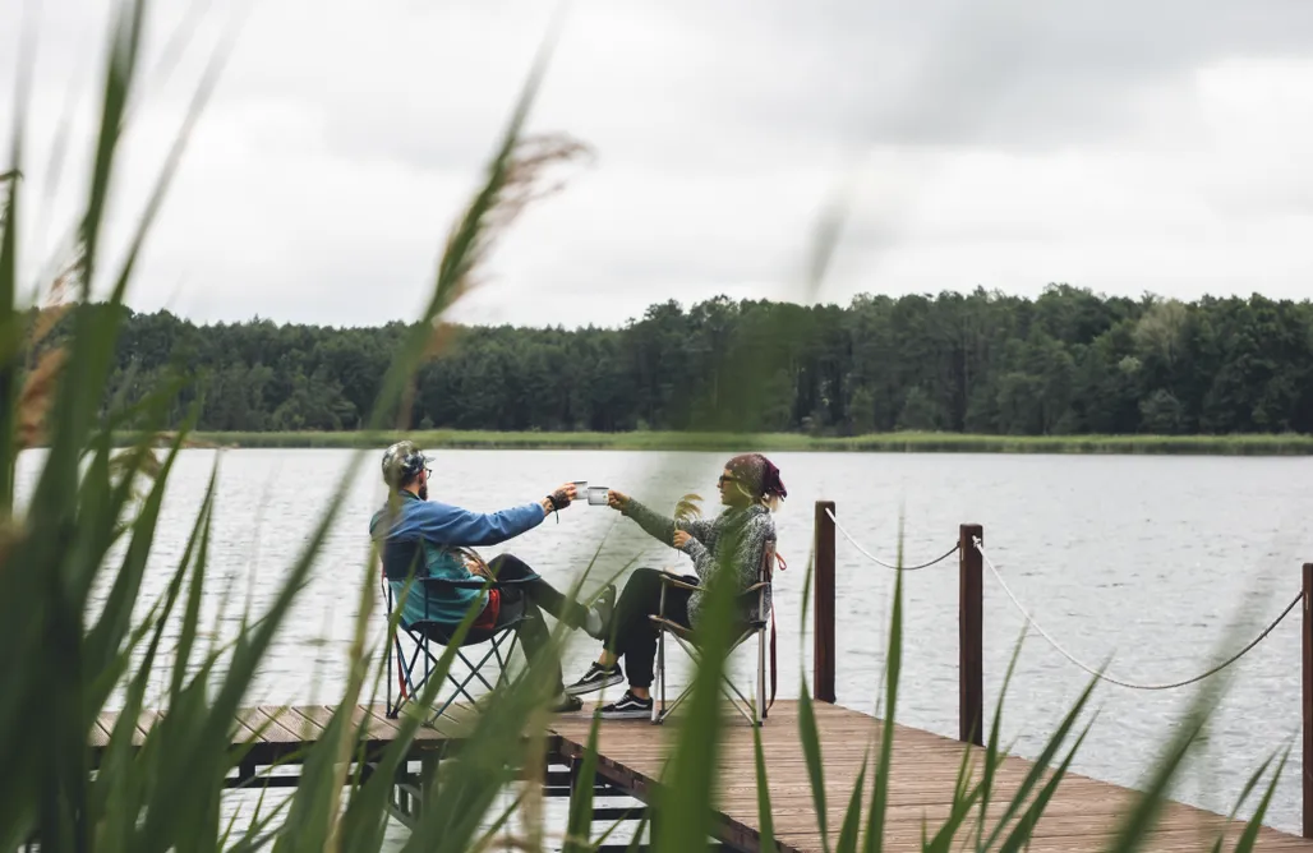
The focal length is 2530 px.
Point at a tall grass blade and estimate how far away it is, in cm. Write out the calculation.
Location: (889, 722)
Endpoints: (874, 851), (899, 533)
Size in pixels = √((899 − 874)² + (851 − 533)²) = 319 px
True size ≈ 48.0 cm
Distance from the camera = focal length × true size ÷ size in pixels = 2530 × 48.0 ÷ 319 = 380.7 cm
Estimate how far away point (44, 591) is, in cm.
343.6
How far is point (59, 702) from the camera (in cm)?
345.9
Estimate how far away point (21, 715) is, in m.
3.461
